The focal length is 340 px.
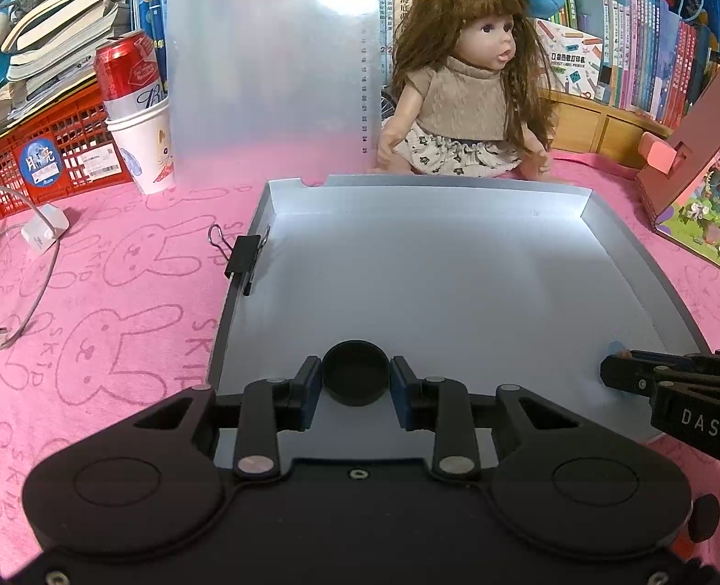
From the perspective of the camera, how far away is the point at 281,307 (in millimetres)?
203

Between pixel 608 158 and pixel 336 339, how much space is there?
486 millimetres

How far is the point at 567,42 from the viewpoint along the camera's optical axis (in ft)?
0.940

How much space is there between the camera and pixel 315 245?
24.1 cm

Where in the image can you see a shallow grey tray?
[452,278]

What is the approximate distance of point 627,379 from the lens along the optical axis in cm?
14.4

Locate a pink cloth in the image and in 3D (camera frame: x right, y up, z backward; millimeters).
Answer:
[131,287], at (-175, 2, -219)

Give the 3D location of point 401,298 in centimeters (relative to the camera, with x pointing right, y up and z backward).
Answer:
(2.6, -0.4, -21.0)

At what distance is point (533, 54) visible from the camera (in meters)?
0.255

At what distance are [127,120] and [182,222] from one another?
12.8 centimetres

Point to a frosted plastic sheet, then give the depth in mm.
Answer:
(268, 72), 274 mm

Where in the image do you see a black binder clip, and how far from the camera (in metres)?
[243, 264], 0.184 metres

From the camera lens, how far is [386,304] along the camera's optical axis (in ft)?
0.680

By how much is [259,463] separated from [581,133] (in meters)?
0.519

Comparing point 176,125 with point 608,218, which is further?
point 176,125

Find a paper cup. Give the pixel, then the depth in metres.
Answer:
[144, 150], 0.280 metres

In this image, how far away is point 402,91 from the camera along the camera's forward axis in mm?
299

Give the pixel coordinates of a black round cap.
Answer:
[355, 377]

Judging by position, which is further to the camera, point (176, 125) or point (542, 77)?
point (542, 77)

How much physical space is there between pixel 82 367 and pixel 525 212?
369mm

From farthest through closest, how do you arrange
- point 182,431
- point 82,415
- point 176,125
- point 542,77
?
point 542,77 → point 176,125 → point 82,415 → point 182,431

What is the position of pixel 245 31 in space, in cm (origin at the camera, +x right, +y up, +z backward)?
(-11.3, 25.6, -25.0)

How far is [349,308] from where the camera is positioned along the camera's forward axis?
20.4 cm
